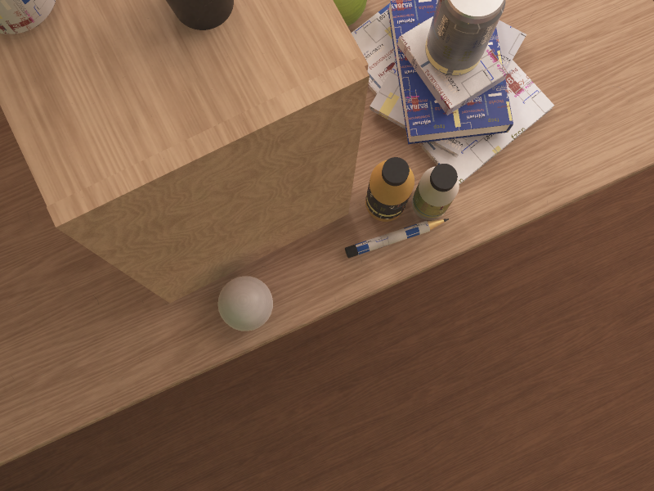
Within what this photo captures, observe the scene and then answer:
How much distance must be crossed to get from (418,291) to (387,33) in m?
0.804

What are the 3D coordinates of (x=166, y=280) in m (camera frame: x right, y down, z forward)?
(-0.177, 0.038, 0.896)

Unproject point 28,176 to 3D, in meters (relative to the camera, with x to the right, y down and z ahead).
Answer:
(-0.386, -0.089, 1.052)

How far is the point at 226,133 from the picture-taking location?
59.3 centimetres

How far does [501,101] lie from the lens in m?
1.018

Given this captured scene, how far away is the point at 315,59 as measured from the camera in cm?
60.5

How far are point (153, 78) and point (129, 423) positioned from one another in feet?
4.127

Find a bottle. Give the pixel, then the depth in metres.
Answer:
(436, 191), 0.943 metres

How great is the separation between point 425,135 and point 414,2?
0.572 ft

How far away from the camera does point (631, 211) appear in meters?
1.817

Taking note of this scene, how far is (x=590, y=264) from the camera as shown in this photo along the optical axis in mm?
1793

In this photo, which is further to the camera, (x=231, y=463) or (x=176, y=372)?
(x=231, y=463)

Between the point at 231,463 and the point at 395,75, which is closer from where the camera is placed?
the point at 395,75

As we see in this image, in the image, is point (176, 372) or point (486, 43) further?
point (176, 372)

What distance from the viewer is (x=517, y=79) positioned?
1.071m

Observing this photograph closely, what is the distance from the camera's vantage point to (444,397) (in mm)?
1736

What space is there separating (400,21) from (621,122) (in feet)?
1.056

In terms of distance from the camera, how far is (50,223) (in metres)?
1.041
